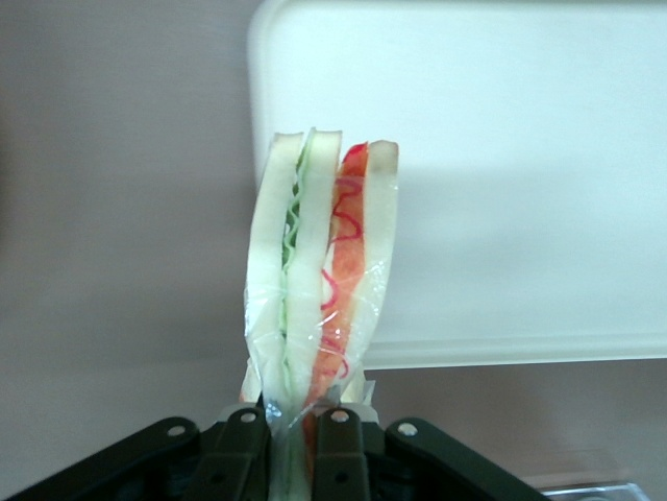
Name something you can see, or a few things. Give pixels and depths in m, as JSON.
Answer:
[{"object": "sandwich", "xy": [318, 296], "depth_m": 0.128}]

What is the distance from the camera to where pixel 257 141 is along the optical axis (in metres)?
0.272

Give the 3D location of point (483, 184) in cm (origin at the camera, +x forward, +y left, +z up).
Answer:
(28.9, -10.5, 5.1)

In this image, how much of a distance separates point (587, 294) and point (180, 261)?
319 millimetres

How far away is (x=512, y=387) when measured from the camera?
0.351 m

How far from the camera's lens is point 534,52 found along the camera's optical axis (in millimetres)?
262

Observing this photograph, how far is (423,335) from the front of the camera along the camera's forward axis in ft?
1.073

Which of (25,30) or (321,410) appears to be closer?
(321,410)

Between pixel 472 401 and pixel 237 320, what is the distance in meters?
0.215

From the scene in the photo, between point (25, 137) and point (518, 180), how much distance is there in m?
0.336

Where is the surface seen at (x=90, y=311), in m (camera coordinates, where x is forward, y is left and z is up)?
(0.306, 0.188, -0.042)

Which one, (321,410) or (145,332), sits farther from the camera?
(145,332)

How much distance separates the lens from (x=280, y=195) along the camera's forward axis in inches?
5.41

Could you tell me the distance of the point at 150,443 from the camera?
104 millimetres

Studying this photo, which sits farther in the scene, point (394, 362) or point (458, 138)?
point (394, 362)

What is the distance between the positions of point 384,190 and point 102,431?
34.4cm

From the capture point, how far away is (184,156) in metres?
0.272

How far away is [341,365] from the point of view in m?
0.125
